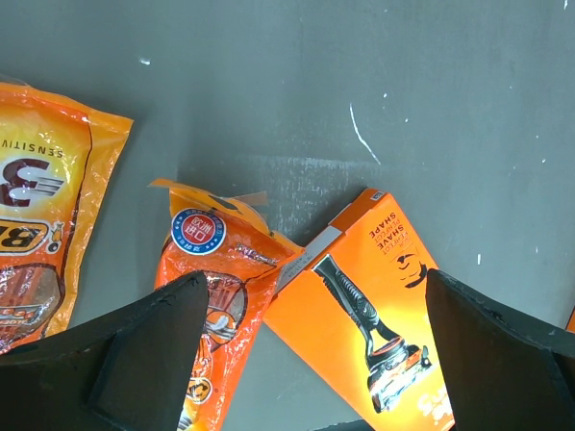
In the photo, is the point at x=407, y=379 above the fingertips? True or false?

False

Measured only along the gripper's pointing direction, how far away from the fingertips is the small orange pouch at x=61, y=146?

40 millimetres

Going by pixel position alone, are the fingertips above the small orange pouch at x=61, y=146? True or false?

False

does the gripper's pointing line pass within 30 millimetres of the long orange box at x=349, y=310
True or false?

False

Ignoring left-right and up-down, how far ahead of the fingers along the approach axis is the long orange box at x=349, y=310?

25 millimetres

